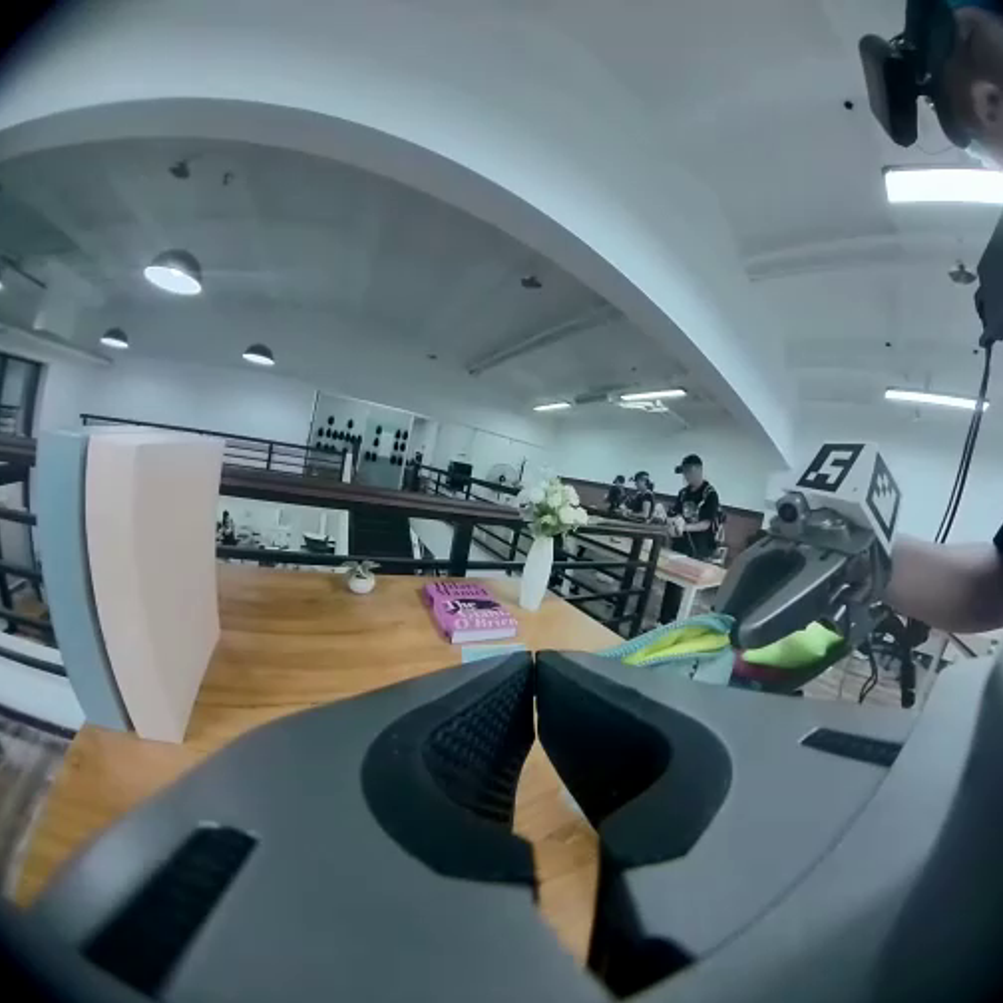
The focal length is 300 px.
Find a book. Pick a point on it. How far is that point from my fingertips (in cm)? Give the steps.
Where the fingertips would meet: pixel (548, 644), depth ~ 11.0 cm
Book: pixel (466, 609), depth ~ 66.1 cm
Forward = object depth - fingertip depth = 66.1 - 11.0 = 55.1 cm
Right of the fingertips ~ -14.8 cm
Down from the fingertips ~ 18.4 cm
Straight-line distance = sqrt(forward**2 + right**2 + down**2) = sqrt(55.1**2 + (-14.8)**2 + 18.4**2) = 59.9 cm
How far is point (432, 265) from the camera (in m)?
2.832
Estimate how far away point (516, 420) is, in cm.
580.5
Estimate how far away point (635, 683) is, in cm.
7.5
